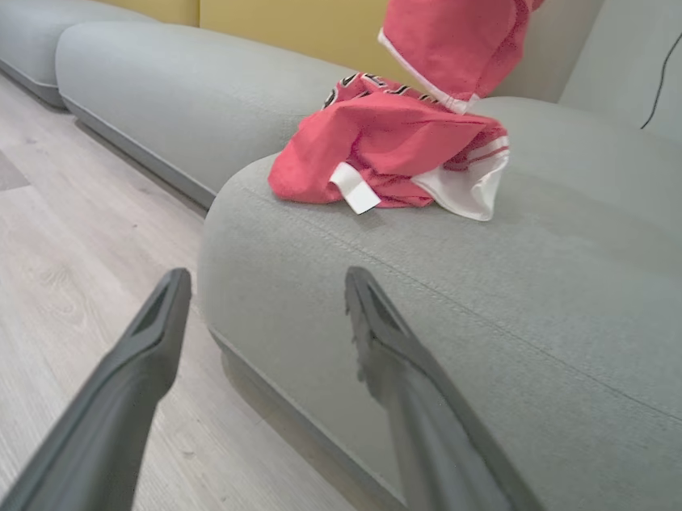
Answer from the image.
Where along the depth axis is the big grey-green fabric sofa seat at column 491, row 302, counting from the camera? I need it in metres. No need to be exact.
0.37 m
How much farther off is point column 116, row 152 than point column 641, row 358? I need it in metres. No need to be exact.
0.89 m
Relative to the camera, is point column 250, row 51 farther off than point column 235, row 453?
yes
